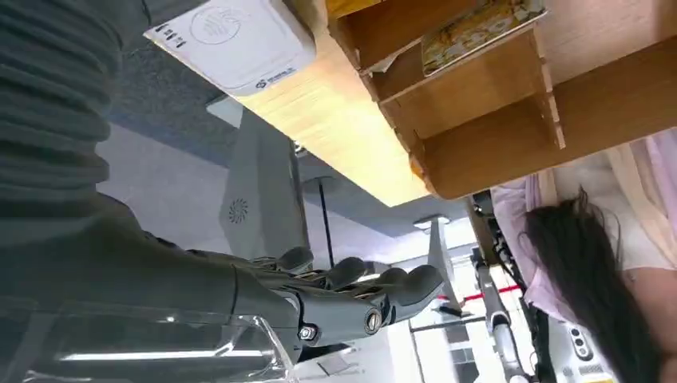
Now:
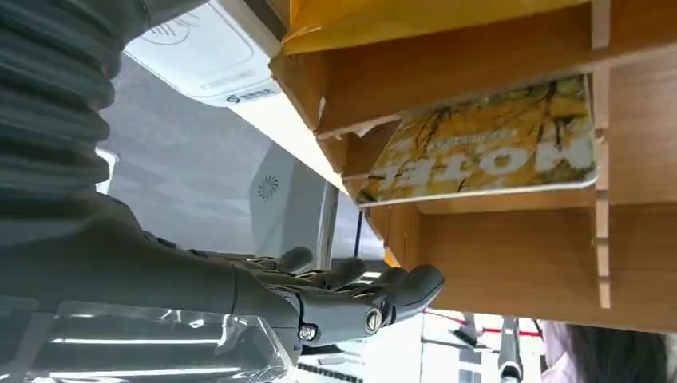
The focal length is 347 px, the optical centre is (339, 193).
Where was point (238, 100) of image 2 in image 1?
[264, 84]
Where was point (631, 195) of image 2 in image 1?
[555, 78]
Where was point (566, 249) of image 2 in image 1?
[527, 125]
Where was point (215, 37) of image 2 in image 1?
[260, 29]
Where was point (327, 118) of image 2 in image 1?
[363, 61]
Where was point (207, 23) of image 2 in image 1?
[256, 18]
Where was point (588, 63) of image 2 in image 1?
out of view
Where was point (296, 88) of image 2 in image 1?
[344, 42]
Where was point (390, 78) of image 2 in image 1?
[403, 22]
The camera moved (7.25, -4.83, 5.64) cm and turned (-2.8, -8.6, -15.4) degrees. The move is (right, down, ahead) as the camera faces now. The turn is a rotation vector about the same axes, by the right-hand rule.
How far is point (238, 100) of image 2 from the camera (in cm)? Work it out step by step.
Match in image 1: (264, 84)
Lens distortion: small
With the camera's turn undone = (264, 84) rotated by (2.8, 8.6, 15.4) degrees = (349, 58)
Shift in x = 349 − 238 = 111 px
Pixels from centre = 349 − 339 = 10 px
Depth = (focal length × move right − pixels from centre × move ahead) ÷ shift = (347 × 7.25 − 10 × 5.64) ÷ 111 = (2515.75 − 56.4) ÷ 111 = 2459.35 ÷ 111 = 22.2 cm
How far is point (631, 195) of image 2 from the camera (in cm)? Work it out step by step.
Match in image 1: (555, 78)
Lens distortion: small
With the camera's turn undone = (555, 78) rotated by (2.8, 8.6, 15.4) degrees = (669, 122)
Shift in y = 122 − 195 = -73 px
Pixels from centre = 122 − 193 = -71 px
Depth = (focal length × move down − pixels from centre × move ahead) ÷ shift = (347 × (-4.83) − (-71) × 5.64) ÷ (-73) = (-1676.01 − (-400.44)) ÷ (-73) = -1275.57 ÷ (-73) = 17.5 cm
